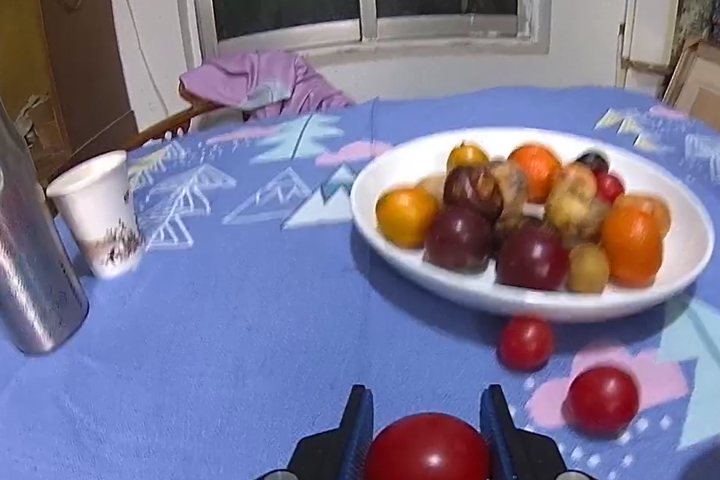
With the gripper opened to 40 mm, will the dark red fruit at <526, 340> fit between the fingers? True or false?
true
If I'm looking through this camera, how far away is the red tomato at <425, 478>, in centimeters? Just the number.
9
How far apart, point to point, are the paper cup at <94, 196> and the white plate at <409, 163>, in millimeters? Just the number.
254
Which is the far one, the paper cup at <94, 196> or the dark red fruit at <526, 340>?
paper cup
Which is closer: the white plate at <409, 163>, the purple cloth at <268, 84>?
white plate
